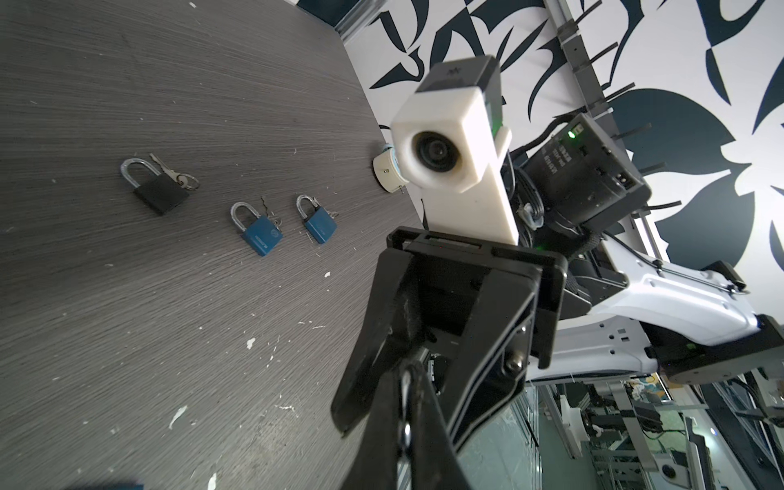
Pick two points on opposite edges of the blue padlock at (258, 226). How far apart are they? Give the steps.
True size ≈ 6.6 cm
Opposite edges: (235, 203), (276, 244)
Apparent size = √((276 − 235)² + (244 − 203)²) = 58 px
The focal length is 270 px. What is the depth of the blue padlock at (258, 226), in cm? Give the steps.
Depth = focal length × true size ÷ apparent size = 270 × 6.6 ÷ 58 = 30.7 cm
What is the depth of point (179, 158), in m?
0.29
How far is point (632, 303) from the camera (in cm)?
25.4
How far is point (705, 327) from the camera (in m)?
0.28
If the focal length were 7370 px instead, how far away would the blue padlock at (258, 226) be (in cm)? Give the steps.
Depth = focal length × true size ÷ apparent size = 7370 × 6.6 ÷ 58 = 838.7 cm
